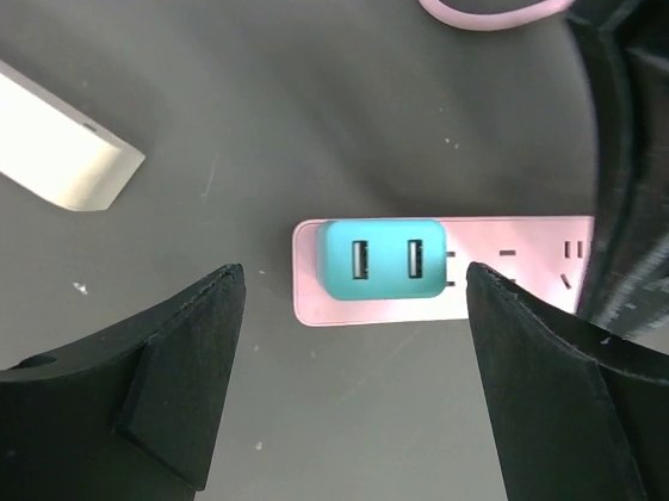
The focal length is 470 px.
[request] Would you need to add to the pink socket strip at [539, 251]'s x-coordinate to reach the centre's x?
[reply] no
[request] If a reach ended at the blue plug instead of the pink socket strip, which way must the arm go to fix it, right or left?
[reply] right
